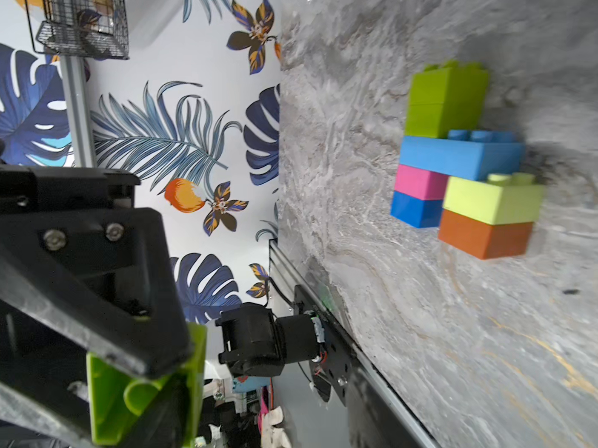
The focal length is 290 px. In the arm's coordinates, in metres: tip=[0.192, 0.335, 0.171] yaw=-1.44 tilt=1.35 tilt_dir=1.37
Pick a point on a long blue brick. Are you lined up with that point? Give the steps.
Long blue brick: at (460, 157)
Going straight down, the gripper lands at: (270, 390)
Offset right in the picture ≈ -0.057 m, after correcting for the viewing angle (in raw pixels, the point is right of the landing spot)
Offset up in the picture ≈ 0.080 m
Picture right, in the arm's axes = (cos(yaw), sin(yaw)) = (cos(-1.44), sin(-1.44)) = (0.130, -0.991)
Picture up, in the arm's axes = (-sin(yaw), cos(yaw)) = (0.991, 0.130)
Move = offset right × picture right + offset up × picture up = -0.057 × (0.130, -0.991) + 0.080 × (0.991, 0.130) = (0.072, 0.067) m
New position = tip + move = (0.192, 0.335) + (0.072, 0.067) = (0.264, 0.402) m
Length of the move = √(0.072² + 0.067²) = 0.098 m
Lined up (within 0.02 m)? 0.098 ≥ 0.02, so no
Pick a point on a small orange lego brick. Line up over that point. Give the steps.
Small orange lego brick: at (486, 241)
Going straight down, the gripper lands at: (270, 390)
Offset right in the picture ≈ -0.037 m, after correcting for the viewing angle (in raw pixels, the point is right of the landing spot)
Offset up in the picture ≈ 0.037 m
Picture right, in the arm's axes = (cos(yaw), sin(yaw)) = (cos(-1.44), sin(-1.44)) = (0.130, -0.991)
Picture up, in the arm's axes = (-sin(yaw), cos(yaw)) = (0.991, 0.130)
Move = offset right × picture right + offset up × picture up = -0.037 × (0.130, -0.991) + 0.037 × (0.991, 0.130) = (0.032, 0.041) m
New position = tip + move = (0.192, 0.335) + (0.032, 0.041) = (0.224, 0.376) m
Length of the move = √(0.032² + 0.041²) = 0.052 m
Lined up before moving (within 0.02 m)? 0.052 ≥ 0.02, so no
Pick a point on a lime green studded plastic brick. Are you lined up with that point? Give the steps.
Lime green studded plastic brick: at (503, 200)
Going straight down, the gripper lands at: (270, 390)
Offset right in the picture ≈ -0.033 m, after correcting for the viewing angle (in raw pixels, the point is right of the landing spot)
Offset up in the picture ≈ 0.058 m
Picture right, in the arm's axes = (cos(yaw), sin(yaw)) = (cos(-1.44), sin(-1.44)) = (0.130, -0.991)
Picture up, in the arm's axes = (-sin(yaw), cos(yaw)) = (0.991, 0.130)
Move = offset right × picture right + offset up × picture up = -0.033 × (0.130, -0.991) + 0.058 × (0.991, 0.130) = (0.053, 0.040) m
New position = tip + move = (0.192, 0.335) + (0.053, 0.040) = (0.245, 0.375) m
Length of the move = √(0.053² + 0.040²) = 0.066 m
Lined up (within 0.02 m)? 0.066 ≥ 0.02, so no
